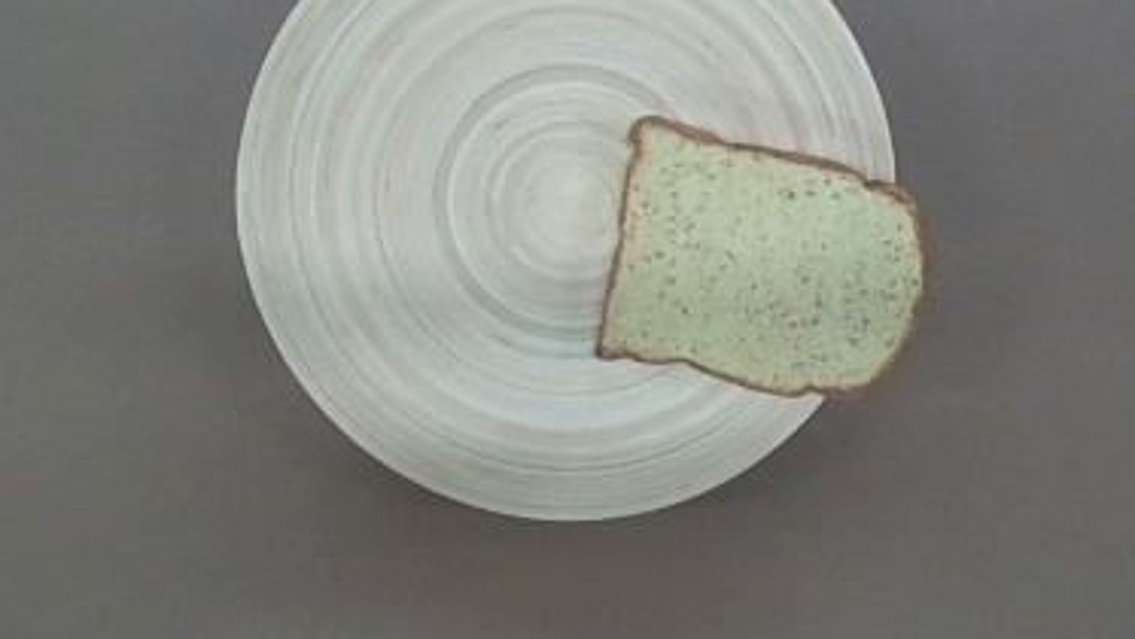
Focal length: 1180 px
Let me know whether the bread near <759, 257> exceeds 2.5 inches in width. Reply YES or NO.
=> YES
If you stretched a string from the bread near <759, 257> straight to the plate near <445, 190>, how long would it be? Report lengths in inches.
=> Best guess: 6.0 inches.
